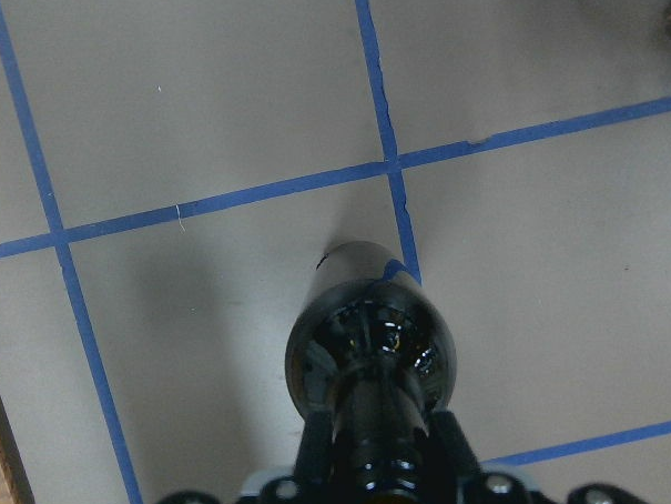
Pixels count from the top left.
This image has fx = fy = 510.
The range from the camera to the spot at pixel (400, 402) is 16 cm.
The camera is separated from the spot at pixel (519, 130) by 35 cm.
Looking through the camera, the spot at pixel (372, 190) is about 36 cm away.
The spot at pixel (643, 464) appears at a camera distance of 39 cm.
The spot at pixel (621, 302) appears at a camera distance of 37 cm.
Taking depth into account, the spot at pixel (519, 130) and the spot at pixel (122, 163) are 28 cm apart.
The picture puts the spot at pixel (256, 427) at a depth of 39 cm.
